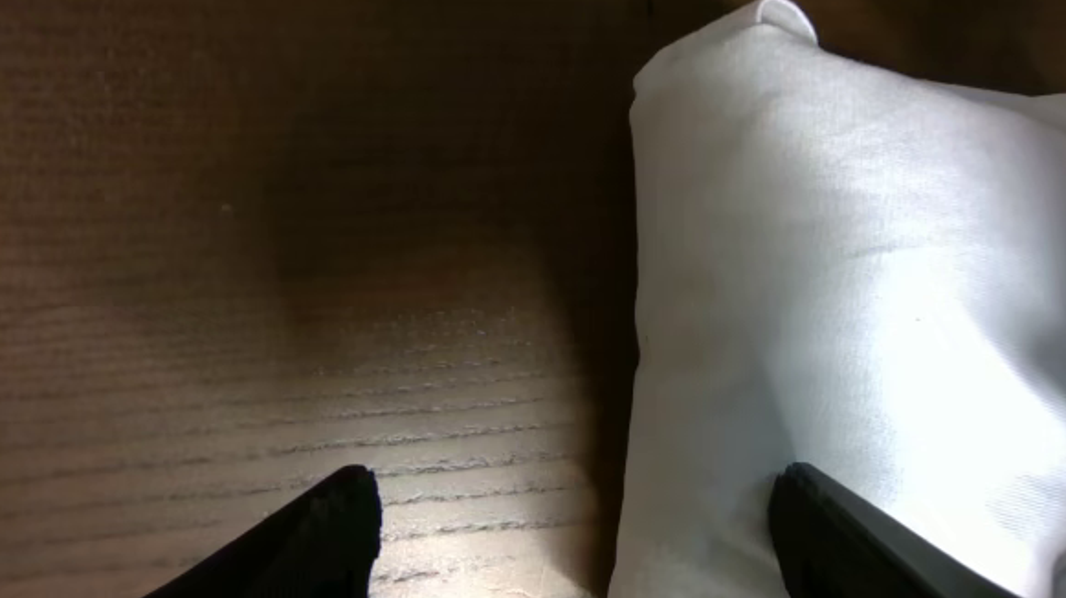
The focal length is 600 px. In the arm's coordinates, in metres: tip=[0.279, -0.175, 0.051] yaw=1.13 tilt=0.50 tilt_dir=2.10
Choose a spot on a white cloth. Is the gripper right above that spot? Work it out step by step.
White cloth: at (898, 303)
Going straight down, the gripper lands at: (504, 403)
Offset right in the image: about 0.062 m
Offset up in the image: about 0.029 m
Image right, in the arm's axes = (cos(yaw), sin(yaw)) = (cos(1.13), sin(1.13)) = (0.427, 0.904)
Image up, in the arm's axes = (-sin(yaw), cos(yaw)) = (-0.904, 0.427)
Move = offset right * image right + offset up * image up = 0.062 * (0.427, 0.904) + 0.029 * (-0.904, 0.427) = (0.000, 0.068) m
Target = tip + move = (0.279, -0.175) + (0.000, 0.068) = (0.279, -0.107) m
Length of the move = sqrt(0.000^2 + 0.068^2) = 0.068 m
Lined up (within 0.02 m)? 0.068 >= 0.02, so no
